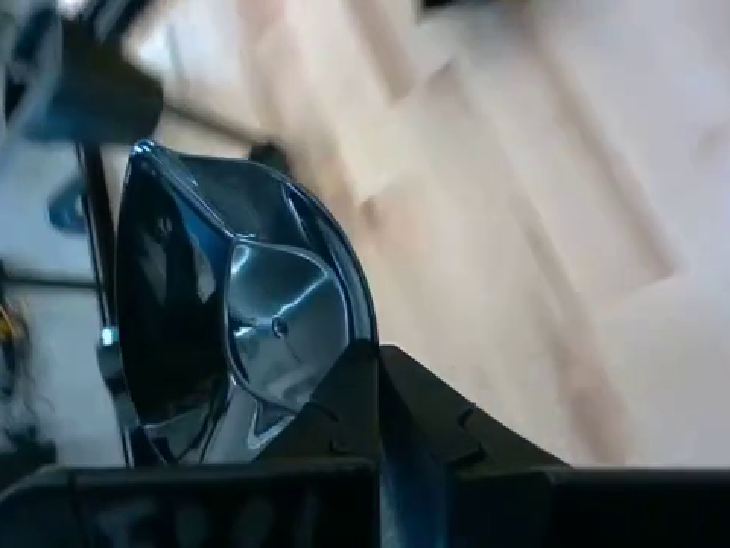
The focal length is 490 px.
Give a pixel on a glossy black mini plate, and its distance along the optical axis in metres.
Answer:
(227,311), 0.136 metres

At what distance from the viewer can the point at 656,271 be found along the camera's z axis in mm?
216

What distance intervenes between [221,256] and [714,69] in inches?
8.44

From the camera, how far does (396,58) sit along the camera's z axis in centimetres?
30.2

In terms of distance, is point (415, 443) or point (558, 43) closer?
point (415, 443)

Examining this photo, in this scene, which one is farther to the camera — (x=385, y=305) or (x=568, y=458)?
(x=385, y=305)

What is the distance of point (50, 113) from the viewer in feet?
1.199

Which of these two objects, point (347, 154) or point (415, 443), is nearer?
point (415, 443)

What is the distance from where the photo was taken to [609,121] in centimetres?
23.2

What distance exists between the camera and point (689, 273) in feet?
0.686

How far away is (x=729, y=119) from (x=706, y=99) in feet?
0.040

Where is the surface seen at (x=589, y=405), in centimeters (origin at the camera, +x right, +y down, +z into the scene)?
(10.1, 5.9, 22.6)

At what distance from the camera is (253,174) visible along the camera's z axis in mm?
130

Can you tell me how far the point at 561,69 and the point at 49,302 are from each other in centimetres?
282.8

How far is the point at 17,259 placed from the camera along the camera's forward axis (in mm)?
2689

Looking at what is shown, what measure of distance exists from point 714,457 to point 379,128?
0.762ft

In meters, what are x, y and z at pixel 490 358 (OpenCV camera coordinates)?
(0.063, 0.043, 0.254)

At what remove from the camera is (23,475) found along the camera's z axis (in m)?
2.139
